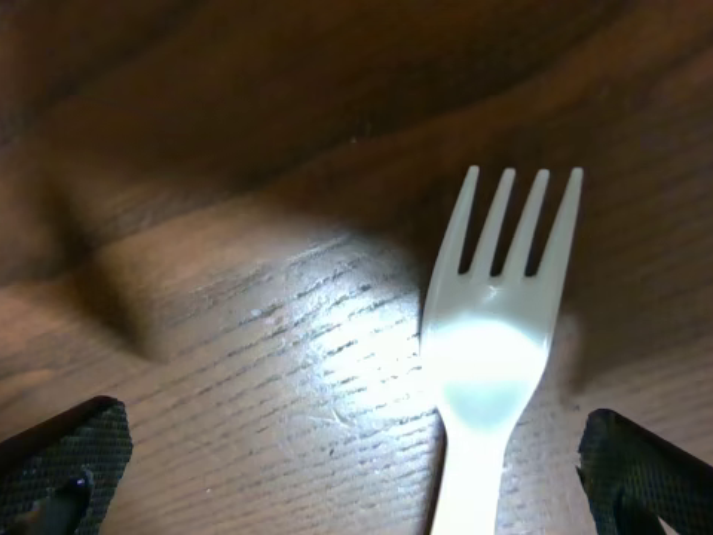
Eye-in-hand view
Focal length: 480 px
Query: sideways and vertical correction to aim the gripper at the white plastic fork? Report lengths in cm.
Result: 3 to the right, then 2 up
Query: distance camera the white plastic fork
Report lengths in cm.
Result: 9
